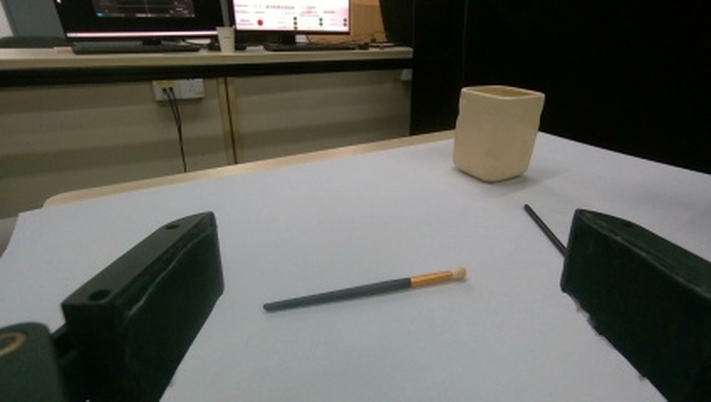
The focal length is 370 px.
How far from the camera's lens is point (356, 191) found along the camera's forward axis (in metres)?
0.439

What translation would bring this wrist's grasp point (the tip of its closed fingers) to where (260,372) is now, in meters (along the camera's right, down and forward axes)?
(-0.065, 0.091, 0.096)

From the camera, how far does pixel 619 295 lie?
0.232 ft

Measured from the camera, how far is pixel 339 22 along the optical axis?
1871mm

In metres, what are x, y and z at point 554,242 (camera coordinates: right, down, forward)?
(0.186, 0.038, 0.341)

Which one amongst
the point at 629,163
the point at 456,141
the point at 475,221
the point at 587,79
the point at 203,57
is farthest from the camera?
the point at 203,57

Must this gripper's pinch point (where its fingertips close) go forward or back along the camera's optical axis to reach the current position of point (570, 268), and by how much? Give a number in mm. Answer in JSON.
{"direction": "back", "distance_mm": 30}

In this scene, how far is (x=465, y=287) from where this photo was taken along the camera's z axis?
0.282 m

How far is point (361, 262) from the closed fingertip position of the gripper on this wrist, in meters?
0.201

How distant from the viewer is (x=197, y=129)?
56.69 inches

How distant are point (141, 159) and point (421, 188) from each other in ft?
4.208

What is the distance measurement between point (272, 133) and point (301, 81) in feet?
0.864

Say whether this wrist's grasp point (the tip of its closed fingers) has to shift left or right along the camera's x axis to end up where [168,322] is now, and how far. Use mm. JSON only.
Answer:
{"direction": "left", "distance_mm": 44}

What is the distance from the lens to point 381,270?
301 millimetres

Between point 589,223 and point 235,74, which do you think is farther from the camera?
point 235,74

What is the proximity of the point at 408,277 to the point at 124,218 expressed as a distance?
290mm

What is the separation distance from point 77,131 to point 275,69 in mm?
719

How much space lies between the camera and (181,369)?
0.210 metres

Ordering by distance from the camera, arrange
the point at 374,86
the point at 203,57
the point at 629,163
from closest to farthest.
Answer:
the point at 629,163 → the point at 203,57 → the point at 374,86

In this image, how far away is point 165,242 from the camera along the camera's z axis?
0.072 metres

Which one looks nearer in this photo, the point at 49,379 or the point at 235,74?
the point at 49,379

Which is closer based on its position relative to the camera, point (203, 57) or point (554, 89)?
point (554, 89)

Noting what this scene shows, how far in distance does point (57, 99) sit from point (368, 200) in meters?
1.289

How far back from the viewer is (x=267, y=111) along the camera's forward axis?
62.48 inches

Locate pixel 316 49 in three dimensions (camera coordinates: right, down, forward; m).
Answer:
(-0.190, -0.724, 1.725)

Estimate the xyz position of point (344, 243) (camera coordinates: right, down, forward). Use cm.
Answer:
(-1.1, 3.9, 33.6)

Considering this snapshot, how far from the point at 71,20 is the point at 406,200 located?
5.381 ft
